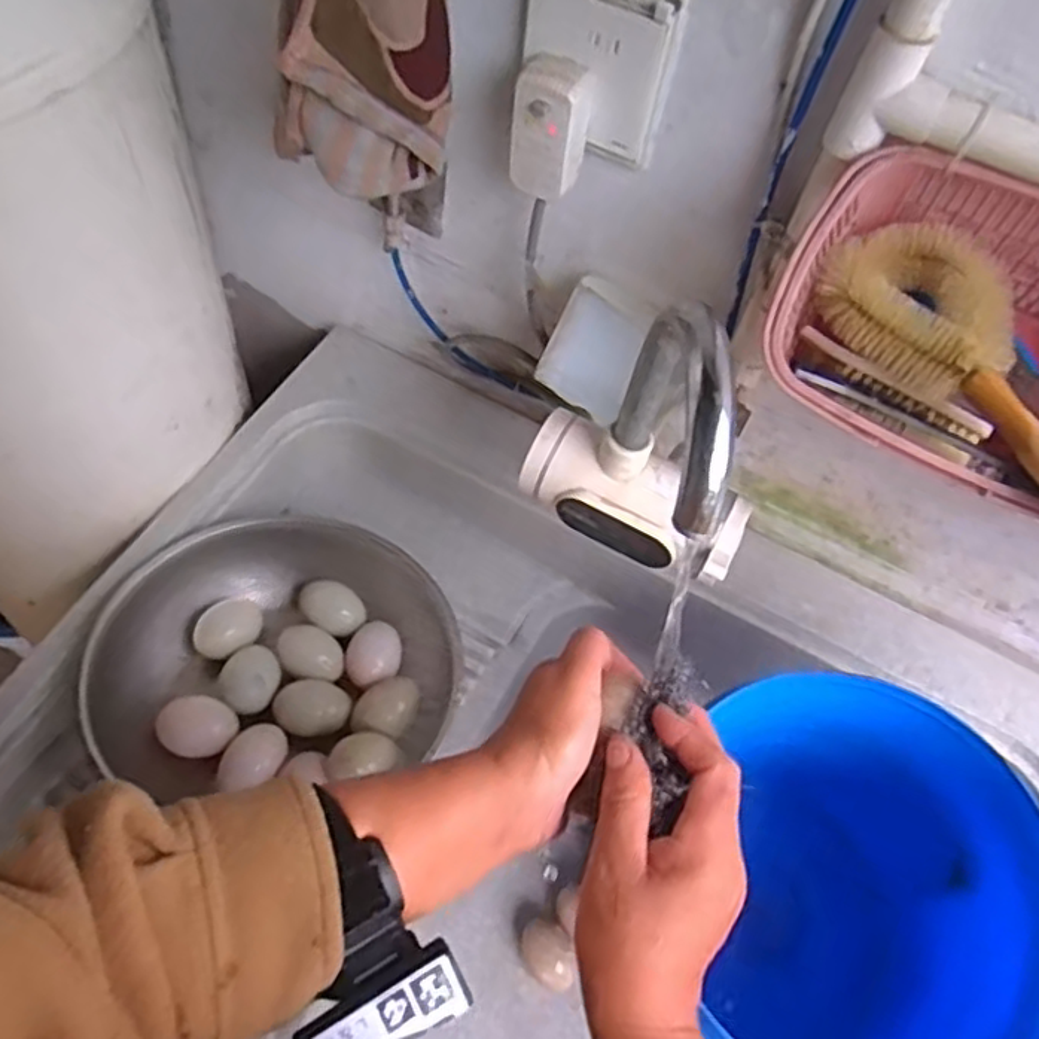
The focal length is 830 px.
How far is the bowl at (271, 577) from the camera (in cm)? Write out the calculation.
Endpoints: (79, 666), (462, 663)
Physical size: about 30.3 cm
Apparent size = sqrt((462 - 79)^2 + (666 - 663)^2) = 383 px
Depth = focal length * physical size / apparent size = 830 * 30.3 / 383 = 65.7 cm
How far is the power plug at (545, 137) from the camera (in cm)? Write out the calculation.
Endpoints: (557, 56), (542, 200)
Physical size: about 9.1 cm
Apparent size = sqrt((557 - 542)^2 + (200 - 56)^2) = 145 px
Depth = focal length * physical size / apparent size = 830 * 9.1 / 145 = 52.1 cm
